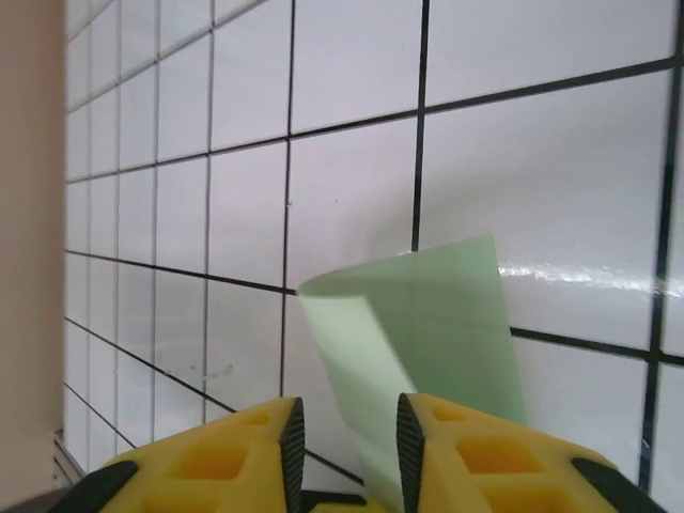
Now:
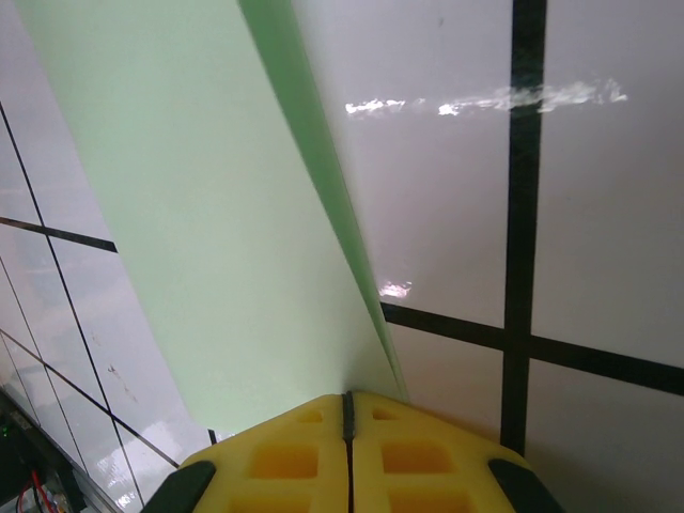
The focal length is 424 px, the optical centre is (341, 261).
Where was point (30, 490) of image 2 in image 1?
out of view
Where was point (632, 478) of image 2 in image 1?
out of view
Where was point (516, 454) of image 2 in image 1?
on the gripper
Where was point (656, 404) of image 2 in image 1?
out of view
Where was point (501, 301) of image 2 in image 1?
out of view
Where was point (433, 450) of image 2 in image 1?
on the gripper
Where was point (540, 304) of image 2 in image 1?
out of view
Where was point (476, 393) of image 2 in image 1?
out of view
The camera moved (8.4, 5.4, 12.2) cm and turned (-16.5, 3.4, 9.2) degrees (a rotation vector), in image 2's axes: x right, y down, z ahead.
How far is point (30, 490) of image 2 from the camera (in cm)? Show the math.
Match in image 1: out of view, so can't triangulate
Estimated depth ≈ 40.1 cm
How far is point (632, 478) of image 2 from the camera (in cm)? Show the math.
Match in image 1: out of view, so can't triangulate
Estimated depth ≈ 6.1 cm
